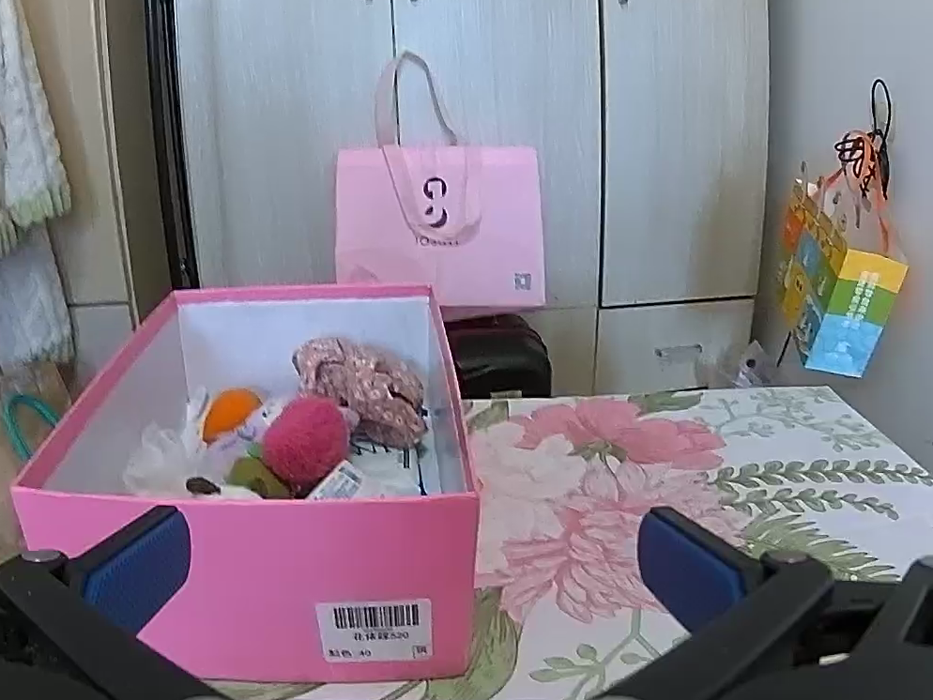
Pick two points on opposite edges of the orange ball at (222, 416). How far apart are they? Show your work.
Real span ≈ 5.1 cm
Endpoints: (202, 437), (249, 390)
Span in the image = sqrt((249 - 202)^2 + (437 - 390)^2) = 66 px
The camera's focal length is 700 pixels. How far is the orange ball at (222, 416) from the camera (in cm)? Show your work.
Depth = focal length * real span / span in the image = 700 * 5.1 / 66 = 54.1 cm
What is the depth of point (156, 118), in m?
1.214
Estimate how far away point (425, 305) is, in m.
0.533
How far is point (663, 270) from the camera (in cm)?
124.7
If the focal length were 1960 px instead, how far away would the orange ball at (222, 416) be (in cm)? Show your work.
Depth = focal length * real span / span in the image = 1960 * 5.1 / 66 = 151.5 cm
